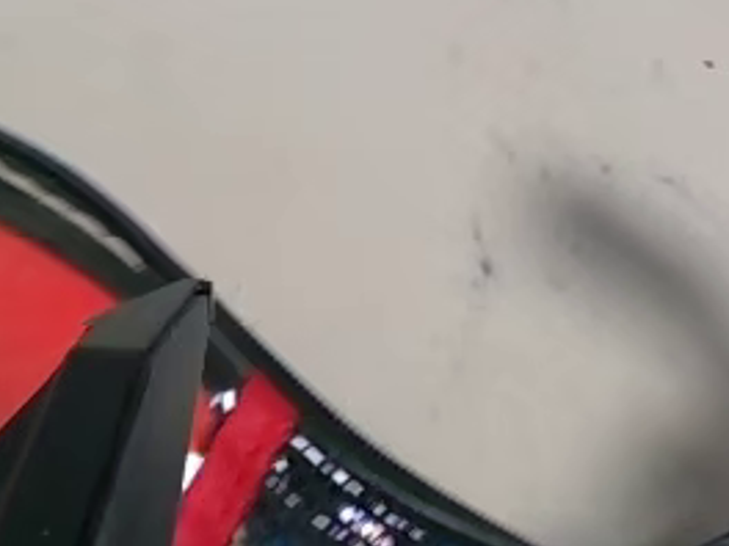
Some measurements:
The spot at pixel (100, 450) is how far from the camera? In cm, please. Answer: About 9.1 centimeters.
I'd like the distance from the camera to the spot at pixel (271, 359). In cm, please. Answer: About 24.5 centimeters.
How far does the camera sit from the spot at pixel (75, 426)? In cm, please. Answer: About 9.4 centimeters.
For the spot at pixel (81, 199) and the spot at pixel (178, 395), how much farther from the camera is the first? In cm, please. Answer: About 13.4 centimeters.
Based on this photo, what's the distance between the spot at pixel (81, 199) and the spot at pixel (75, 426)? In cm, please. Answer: About 16.0 centimeters.
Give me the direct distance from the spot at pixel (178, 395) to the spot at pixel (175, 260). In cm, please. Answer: About 14.1 centimeters.
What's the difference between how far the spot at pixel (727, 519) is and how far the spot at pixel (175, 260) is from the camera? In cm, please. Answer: About 4.0 centimeters.
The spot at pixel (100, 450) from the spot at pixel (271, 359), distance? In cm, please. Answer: About 15.4 centimeters.
